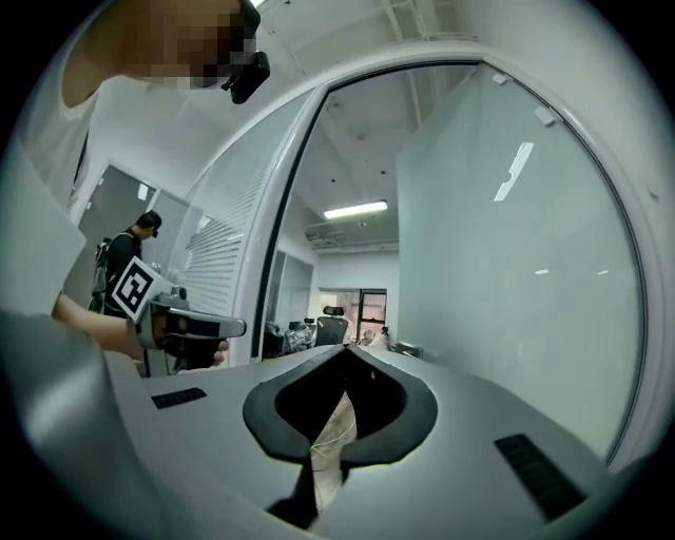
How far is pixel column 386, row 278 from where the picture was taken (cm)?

414.8 cm

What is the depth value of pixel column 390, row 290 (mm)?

4013 mm

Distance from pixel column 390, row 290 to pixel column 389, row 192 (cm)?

238.6 cm

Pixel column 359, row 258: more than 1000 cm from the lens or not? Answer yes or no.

no

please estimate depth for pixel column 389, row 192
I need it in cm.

302.3 cm

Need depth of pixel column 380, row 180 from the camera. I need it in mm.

2781 mm

